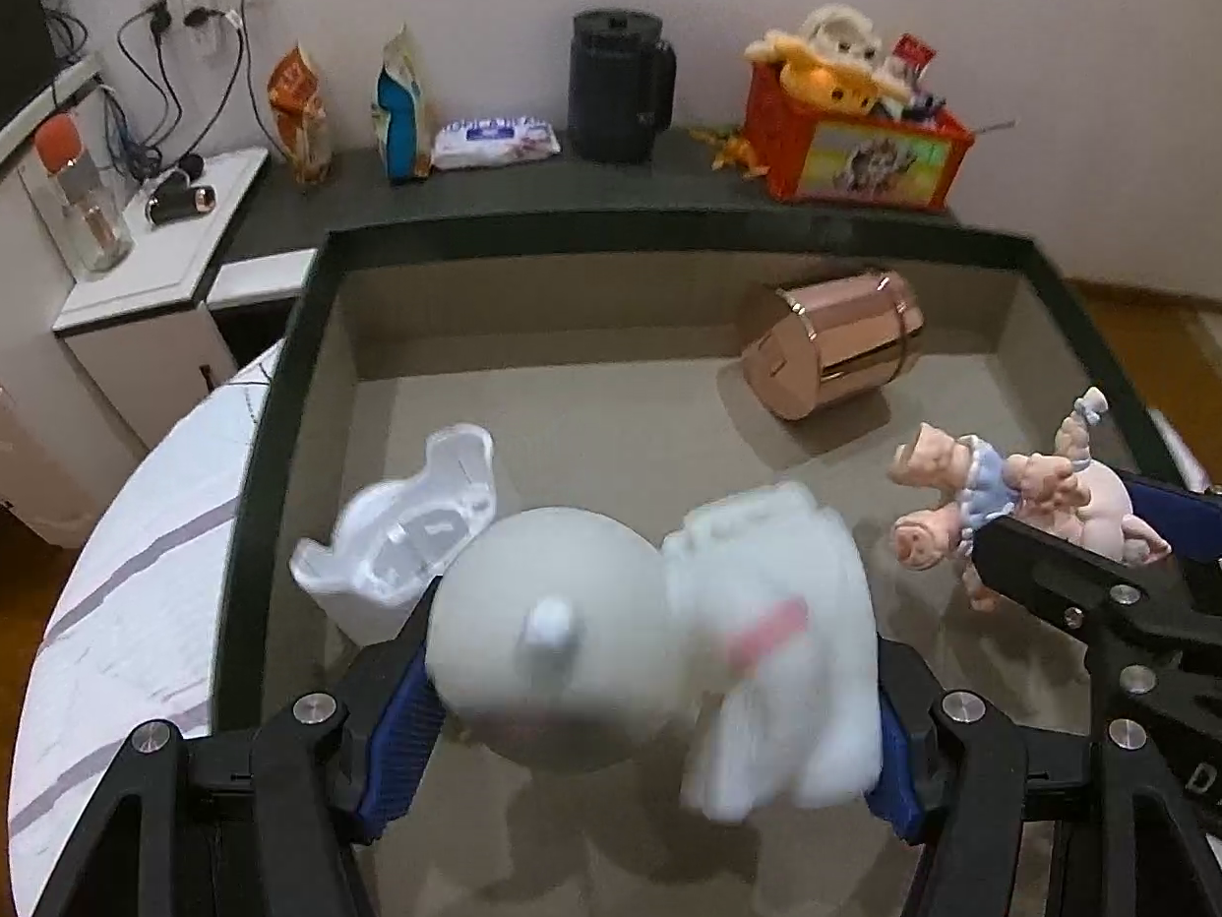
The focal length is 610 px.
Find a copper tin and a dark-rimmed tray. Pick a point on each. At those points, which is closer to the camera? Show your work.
Copper tin: at (830, 358), depth ~ 18.0 cm
Dark-rimmed tray: at (274, 412), depth ~ 13.4 cm
Comparison: 13.4 < 18.0
Answer: dark-rimmed tray
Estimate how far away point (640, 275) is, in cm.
20.4
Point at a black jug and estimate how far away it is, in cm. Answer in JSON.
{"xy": [619, 88], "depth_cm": 74.9}
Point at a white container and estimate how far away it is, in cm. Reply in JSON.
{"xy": [397, 540], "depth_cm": 11.8}
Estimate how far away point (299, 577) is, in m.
0.109
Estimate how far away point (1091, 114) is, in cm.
95.2
